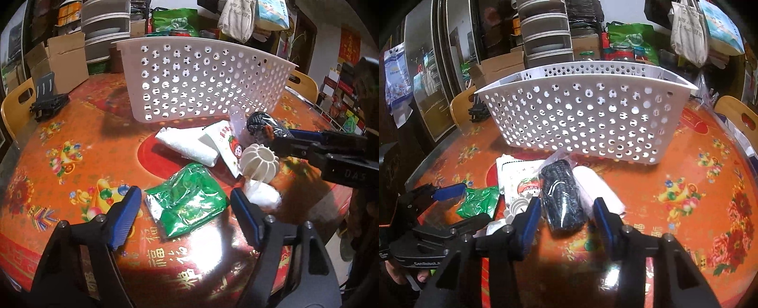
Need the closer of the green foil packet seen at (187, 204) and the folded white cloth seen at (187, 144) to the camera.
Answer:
the green foil packet
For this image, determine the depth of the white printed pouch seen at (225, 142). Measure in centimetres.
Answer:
14.9 cm
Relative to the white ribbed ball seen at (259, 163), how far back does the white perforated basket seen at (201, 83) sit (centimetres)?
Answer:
4.6 cm
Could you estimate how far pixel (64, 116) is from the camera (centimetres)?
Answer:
22.9 cm
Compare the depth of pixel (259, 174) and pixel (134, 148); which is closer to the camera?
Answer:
pixel (259, 174)
